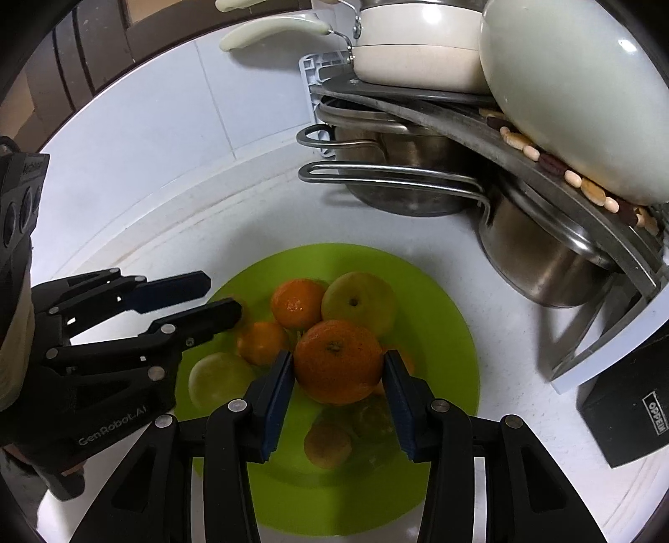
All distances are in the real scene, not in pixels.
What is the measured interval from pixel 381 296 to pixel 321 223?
5.85 inches

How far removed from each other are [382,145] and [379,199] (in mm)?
63

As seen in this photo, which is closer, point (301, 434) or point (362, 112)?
point (301, 434)

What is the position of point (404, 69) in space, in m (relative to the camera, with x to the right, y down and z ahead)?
(0.053, -0.176, 0.148)

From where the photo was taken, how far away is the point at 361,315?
0.486ft

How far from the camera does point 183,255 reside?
28.1 cm

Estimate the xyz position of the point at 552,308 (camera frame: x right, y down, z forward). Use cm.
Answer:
(19.4, 2.0, 17.3)

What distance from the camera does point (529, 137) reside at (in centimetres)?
9.1

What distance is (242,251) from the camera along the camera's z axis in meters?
0.266

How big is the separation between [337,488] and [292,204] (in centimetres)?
29.2

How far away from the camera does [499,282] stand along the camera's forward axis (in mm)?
199

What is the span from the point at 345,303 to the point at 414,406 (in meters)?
0.084

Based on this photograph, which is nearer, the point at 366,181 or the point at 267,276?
the point at 366,181

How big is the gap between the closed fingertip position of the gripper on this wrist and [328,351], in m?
0.027

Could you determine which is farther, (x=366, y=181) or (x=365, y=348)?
(x=366, y=181)

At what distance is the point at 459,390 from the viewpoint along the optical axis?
0.454 feet

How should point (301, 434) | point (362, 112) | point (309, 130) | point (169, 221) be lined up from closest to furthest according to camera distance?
point (301, 434), point (362, 112), point (309, 130), point (169, 221)

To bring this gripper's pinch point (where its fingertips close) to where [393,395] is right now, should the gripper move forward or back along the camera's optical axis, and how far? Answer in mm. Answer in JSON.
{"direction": "back", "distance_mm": 37}

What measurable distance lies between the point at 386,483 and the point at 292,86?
1.403 feet

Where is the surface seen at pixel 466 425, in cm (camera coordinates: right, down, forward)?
(4.0, 4.3, 6.4)

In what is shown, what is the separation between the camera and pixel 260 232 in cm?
28.1

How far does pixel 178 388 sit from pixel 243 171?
0.293m

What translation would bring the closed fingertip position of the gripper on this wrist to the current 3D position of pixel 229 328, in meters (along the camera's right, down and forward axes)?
(-0.062, -0.013, 0.005)

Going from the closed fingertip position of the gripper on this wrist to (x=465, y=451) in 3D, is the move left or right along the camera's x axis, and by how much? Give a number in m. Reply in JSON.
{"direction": "right", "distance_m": 0.034}

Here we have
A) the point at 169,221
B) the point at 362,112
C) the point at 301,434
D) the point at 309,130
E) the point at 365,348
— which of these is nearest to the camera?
the point at 365,348

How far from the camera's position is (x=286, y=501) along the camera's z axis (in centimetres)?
11.3

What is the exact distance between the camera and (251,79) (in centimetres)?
24.0
